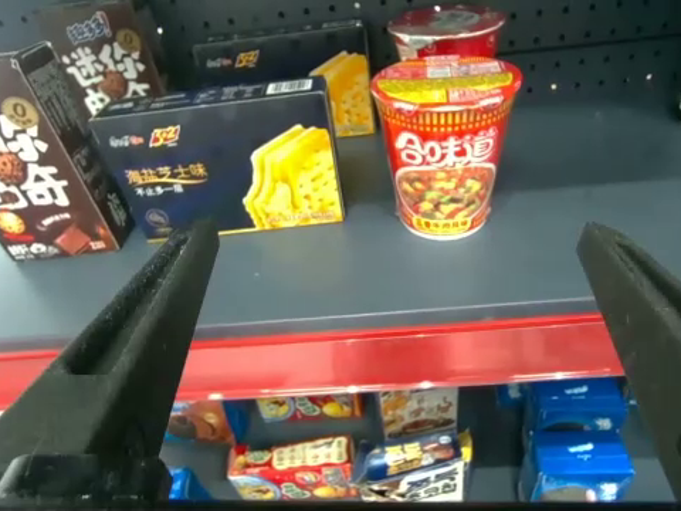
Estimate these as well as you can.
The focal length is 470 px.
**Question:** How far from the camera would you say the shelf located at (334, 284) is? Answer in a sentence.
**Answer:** The shelf located at (334, 284) appears at a camera distance of 30.1 centimetres.

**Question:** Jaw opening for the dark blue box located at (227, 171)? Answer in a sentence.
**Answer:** The dark blue box located at (227, 171) is approximately 10.0 centimetres in width.

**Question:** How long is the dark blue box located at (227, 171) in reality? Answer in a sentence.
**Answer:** Judging from the image, the dark blue box located at (227, 171) is about 15.7 centimetres long.

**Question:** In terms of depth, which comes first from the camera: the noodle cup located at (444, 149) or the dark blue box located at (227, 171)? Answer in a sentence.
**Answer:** Checking the noodle cup located at (444, 149) against the dark blue box located at (227, 171), the one with less depth is the noodle cup.

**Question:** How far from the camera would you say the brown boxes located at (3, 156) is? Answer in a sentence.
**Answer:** From the lens, the brown boxes located at (3, 156) is about 30.3 centimetres away.

